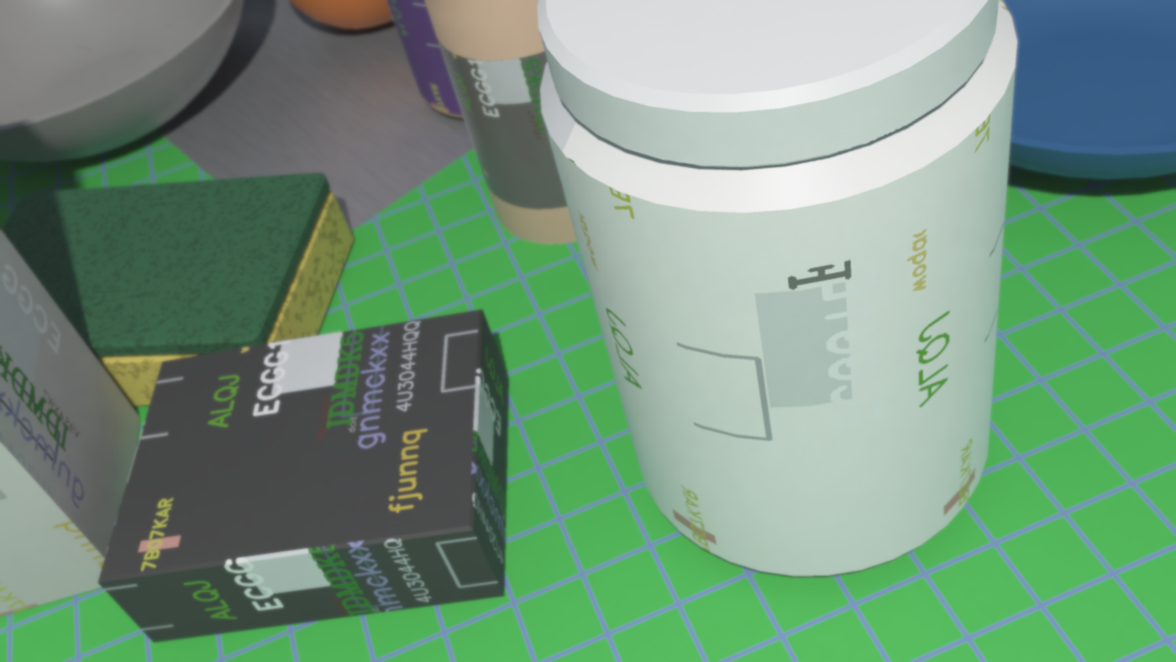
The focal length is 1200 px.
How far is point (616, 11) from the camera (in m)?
0.212
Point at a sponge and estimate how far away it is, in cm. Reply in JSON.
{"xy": [184, 265], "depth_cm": 36.8}
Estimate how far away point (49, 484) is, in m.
0.300
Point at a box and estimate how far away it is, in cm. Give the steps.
Pixel: (317, 481)
Edges: (121, 501), (506, 450)
Apparent size = √((506 − 121)² + (501 − 450)²) = 388 px
True size ≈ 9.9 cm
Distance from the camera = focal length × true size ÷ apparent size = 1200 × 9.9 ÷ 388 = 30.6 cm
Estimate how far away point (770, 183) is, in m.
0.198
